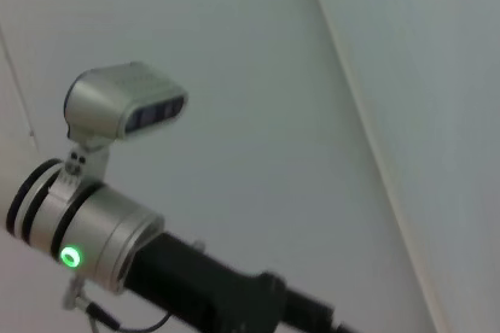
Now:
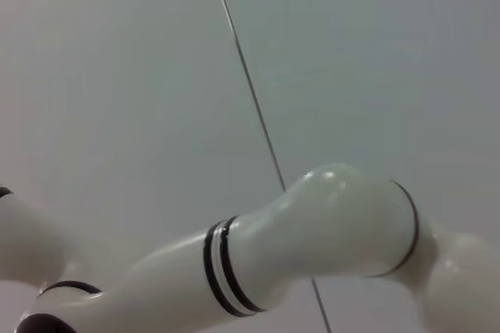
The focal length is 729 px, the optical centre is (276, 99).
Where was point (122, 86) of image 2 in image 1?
out of view
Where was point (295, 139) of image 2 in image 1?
[42, 64]
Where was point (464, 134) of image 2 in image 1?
[222, 60]
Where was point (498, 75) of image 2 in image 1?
[257, 2]
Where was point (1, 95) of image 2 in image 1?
out of view
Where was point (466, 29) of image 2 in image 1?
out of view
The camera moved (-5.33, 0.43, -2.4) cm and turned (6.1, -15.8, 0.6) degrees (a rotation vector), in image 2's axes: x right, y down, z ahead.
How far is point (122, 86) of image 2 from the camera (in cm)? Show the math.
In image 1: out of view, so can't triangulate
Estimated depth ~ 94.4 cm
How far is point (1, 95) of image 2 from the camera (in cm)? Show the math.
In image 1: out of view, so can't triangulate
Estimated depth ~ 92.8 cm
